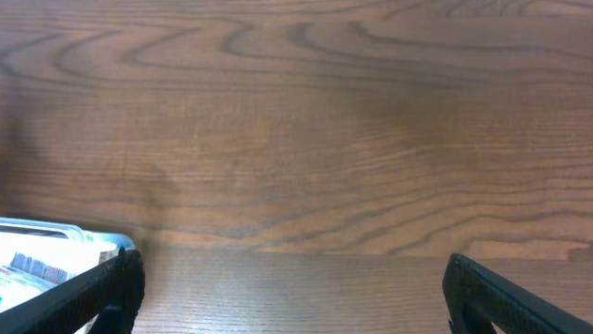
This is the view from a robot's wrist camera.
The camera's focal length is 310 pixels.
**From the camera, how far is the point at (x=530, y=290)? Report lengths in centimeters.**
The depth is 30.6 centimeters.

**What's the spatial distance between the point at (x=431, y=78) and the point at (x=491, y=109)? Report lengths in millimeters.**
roughly 76 millimeters

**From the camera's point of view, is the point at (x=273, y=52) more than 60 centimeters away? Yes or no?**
No

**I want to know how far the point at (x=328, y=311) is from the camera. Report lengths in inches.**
Depth: 12.4 inches.

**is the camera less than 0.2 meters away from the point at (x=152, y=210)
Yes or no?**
No

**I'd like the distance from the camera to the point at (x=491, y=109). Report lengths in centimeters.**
About 35.0 centimeters from the camera.

